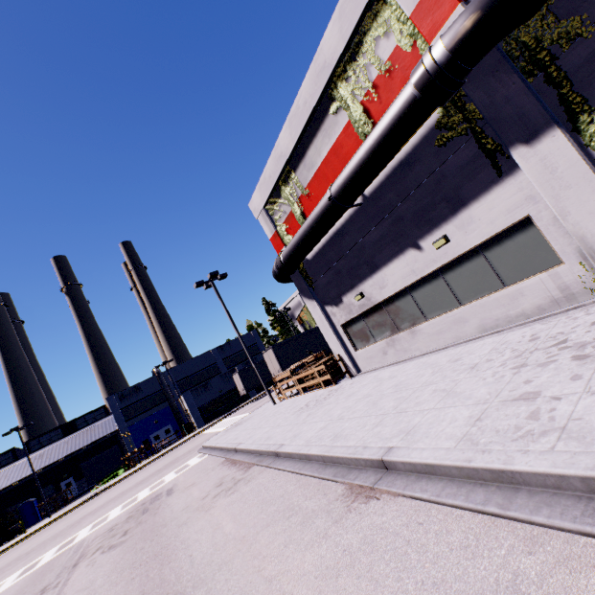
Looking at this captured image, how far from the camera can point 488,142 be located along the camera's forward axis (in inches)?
307

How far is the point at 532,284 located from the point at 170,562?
1083 cm

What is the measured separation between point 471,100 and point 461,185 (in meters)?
2.06

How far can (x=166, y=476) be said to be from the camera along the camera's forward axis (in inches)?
712

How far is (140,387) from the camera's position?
4607cm

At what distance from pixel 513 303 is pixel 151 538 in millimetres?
12095

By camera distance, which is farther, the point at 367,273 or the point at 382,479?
the point at 367,273

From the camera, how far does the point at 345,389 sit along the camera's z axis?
1255 centimetres

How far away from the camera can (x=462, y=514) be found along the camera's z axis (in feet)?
11.3

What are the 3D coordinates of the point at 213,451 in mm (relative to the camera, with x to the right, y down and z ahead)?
(-4655, 8550, 17025)

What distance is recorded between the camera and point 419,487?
419 cm

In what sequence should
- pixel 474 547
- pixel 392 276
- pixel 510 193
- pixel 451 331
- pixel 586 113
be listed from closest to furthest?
pixel 474 547
pixel 586 113
pixel 510 193
pixel 451 331
pixel 392 276

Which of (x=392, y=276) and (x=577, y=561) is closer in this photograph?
(x=577, y=561)

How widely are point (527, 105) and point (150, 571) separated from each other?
1309 cm

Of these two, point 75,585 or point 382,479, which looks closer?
point 382,479

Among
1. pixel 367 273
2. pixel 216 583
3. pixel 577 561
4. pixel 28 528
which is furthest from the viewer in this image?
pixel 28 528

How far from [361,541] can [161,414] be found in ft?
161

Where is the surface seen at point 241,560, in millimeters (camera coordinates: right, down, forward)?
(-899, 4285, 4988)

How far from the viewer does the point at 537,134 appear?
271 inches

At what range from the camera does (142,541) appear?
345 inches

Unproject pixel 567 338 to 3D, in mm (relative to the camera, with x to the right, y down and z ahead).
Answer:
(5055, 771, 5670)

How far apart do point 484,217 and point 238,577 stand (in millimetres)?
9680

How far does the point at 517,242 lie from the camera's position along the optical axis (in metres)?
8.18
